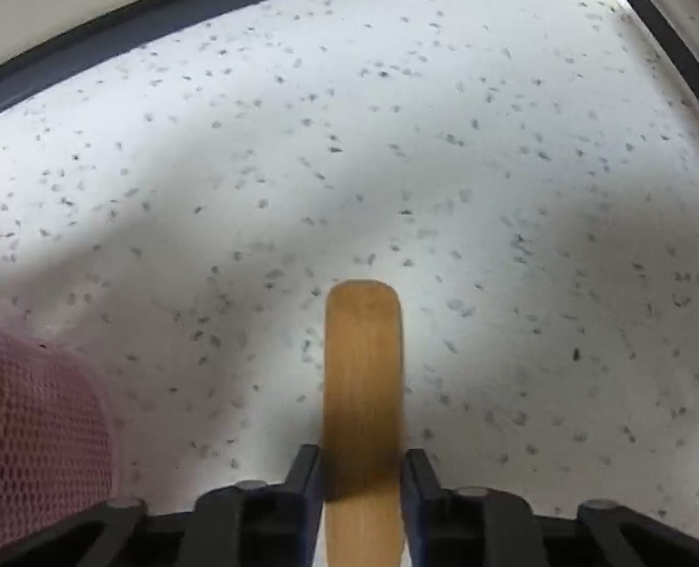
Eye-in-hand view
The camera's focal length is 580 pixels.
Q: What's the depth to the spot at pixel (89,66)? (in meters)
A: 0.211 m
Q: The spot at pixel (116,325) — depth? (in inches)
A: 7.1 in
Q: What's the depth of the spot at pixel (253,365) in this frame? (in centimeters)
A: 17.8 cm
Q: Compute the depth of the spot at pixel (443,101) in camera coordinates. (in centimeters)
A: 20.5 cm
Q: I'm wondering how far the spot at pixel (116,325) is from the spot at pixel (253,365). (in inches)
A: 1.9 in
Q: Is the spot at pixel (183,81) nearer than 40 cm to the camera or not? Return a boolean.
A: True
